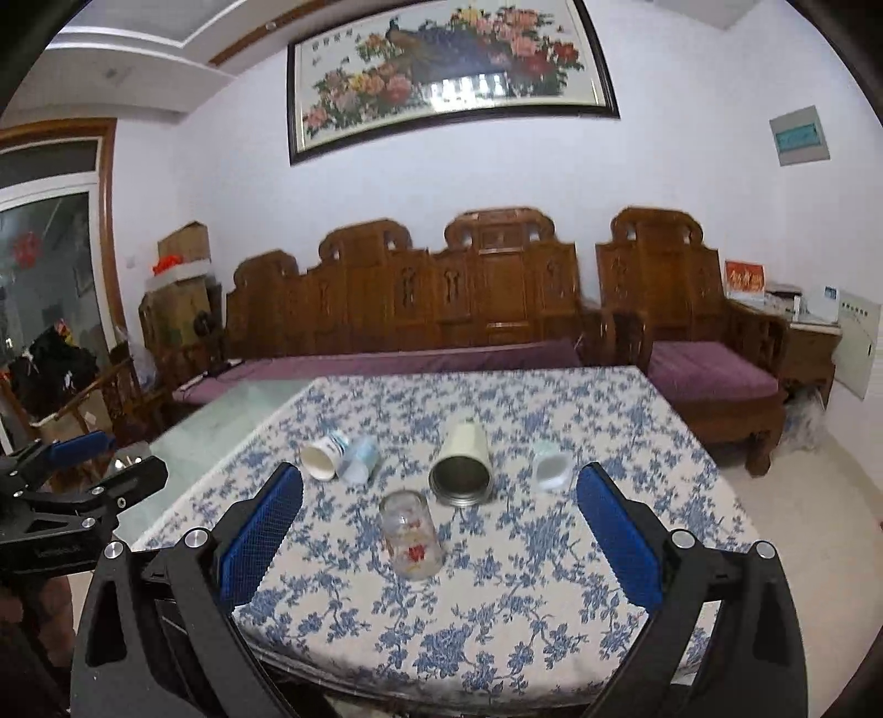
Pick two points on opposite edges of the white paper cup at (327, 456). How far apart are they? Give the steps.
Real span ≈ 6.6 cm
Endpoints: (318, 439), (336, 473)
Span in the image = sqrt((336 - 318)^2 + (473 - 439)^2) = 38 px
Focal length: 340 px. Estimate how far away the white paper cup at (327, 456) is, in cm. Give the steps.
Depth = focal length * real span / span in the image = 340 * 6.6 / 38 = 59.1 cm
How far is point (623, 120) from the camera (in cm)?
116.6
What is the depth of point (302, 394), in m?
0.962
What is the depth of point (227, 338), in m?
1.974
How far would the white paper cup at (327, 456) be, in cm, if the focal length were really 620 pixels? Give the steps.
Depth = focal length * real span / span in the image = 620 * 6.6 / 38 = 107.7 cm
